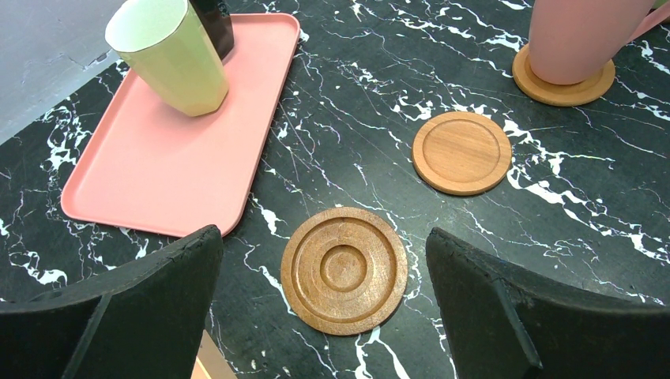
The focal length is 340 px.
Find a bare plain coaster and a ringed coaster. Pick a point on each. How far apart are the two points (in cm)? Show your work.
Bare plain coaster: pixel (462, 151), depth ≈ 32.0 cm
Ringed coaster: pixel (343, 271), depth ≈ 29.5 cm
Difference across the image ≈ 15.5 cm
Depth difference = 32.0 - 29.5 = 2.5 cm
Straight-line distance = √(difference across the image² + depth difference²) = √(15.5² + 2.5²) = 15.7 cm
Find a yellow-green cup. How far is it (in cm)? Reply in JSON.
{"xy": [170, 56], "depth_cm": 31.2}
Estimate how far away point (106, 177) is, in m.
0.389
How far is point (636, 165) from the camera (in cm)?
29.3
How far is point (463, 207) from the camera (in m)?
0.304
